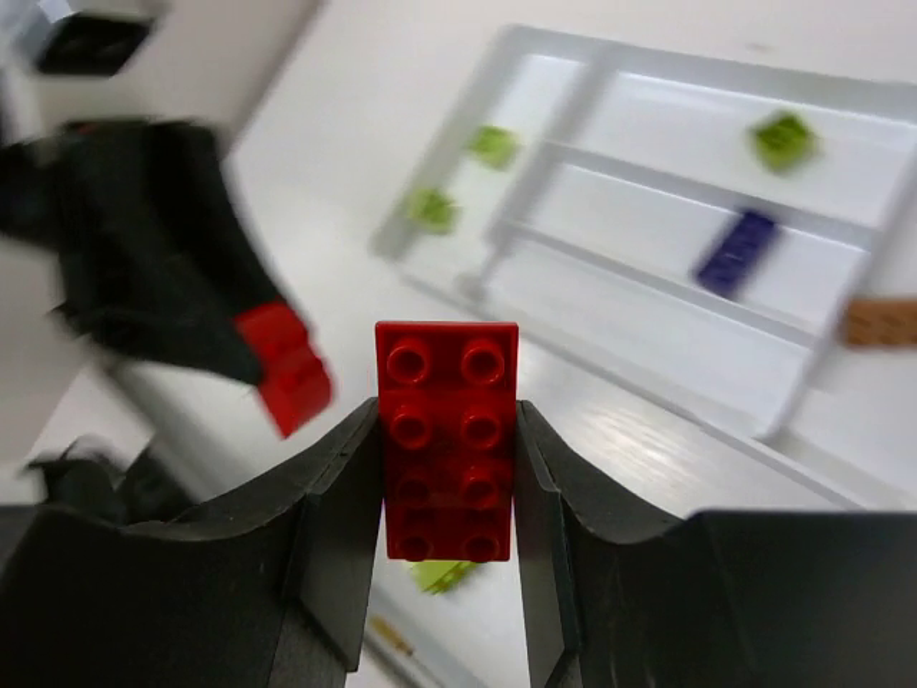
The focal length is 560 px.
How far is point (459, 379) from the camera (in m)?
0.129
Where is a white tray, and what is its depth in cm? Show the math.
Location: (578, 244)
Endpoints: (572, 357), (719, 61)
Size in the image = sqrt((719 - 572)^2 + (357 - 61)^2) = 330 px
Real size: about 26.9 cm
Distance = focal length * real size / size in the image = 560 * 26.9 / 330 = 45.6 cm
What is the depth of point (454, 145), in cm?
56.5
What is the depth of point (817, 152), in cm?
41.4
